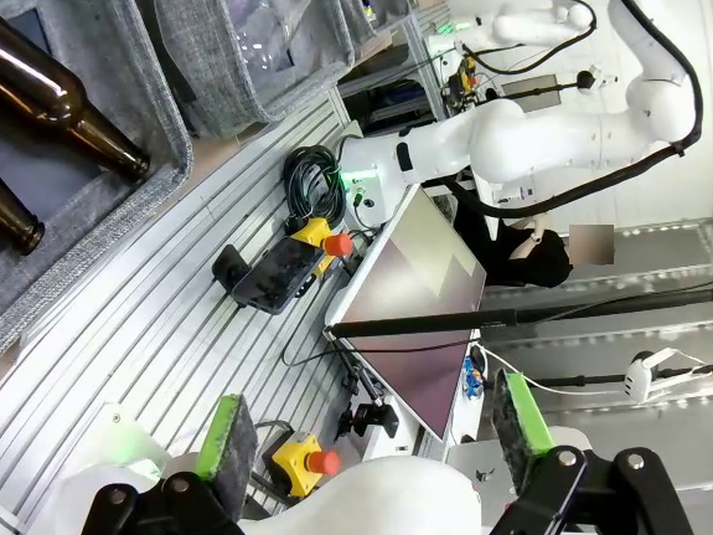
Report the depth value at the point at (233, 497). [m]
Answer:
0.108
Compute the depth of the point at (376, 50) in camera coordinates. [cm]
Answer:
76.1
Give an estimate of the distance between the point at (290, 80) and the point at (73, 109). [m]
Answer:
0.344
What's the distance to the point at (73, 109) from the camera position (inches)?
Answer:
9.7
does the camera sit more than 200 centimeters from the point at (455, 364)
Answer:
no
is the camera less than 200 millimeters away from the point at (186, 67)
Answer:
no
